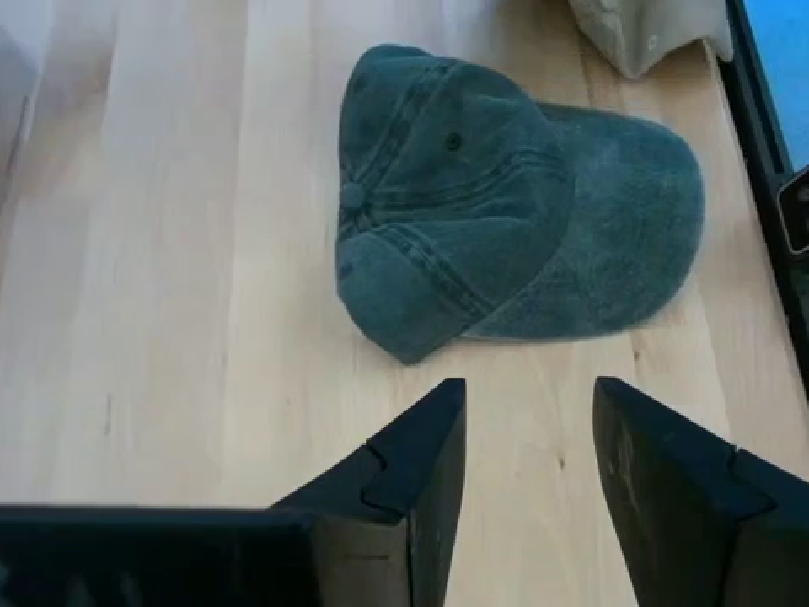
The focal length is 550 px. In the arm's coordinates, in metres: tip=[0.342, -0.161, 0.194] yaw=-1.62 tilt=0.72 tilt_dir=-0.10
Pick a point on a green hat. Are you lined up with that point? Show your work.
Green hat: at (501, 213)
Spot straight below the gripper: (470, 476)
Offset right in the image ~ 0.015 m
Offset up in the image ~ 0.130 m
Image right, in the arm's axes = (cos(yaw), sin(yaw)) = (cos(-1.62), sin(-1.62)) = (-0.049, -0.999)
Image up, in the arm's axes = (-sin(yaw), cos(yaw)) = (0.999, -0.049)
Move = offset right * image right + offset up * image up = 0.015 * (-0.049, -0.999) + 0.130 * (0.999, -0.049) = (0.129, -0.021) m
Target = tip + move = (0.342, -0.161) + (0.129, -0.021) = (0.471, -0.182) m
Distance to move = sqrt(0.129**2 + (-0.021)**2) = 0.131 m
Lined up (within 0.02 m)? 0.131 >= 0.02, so no
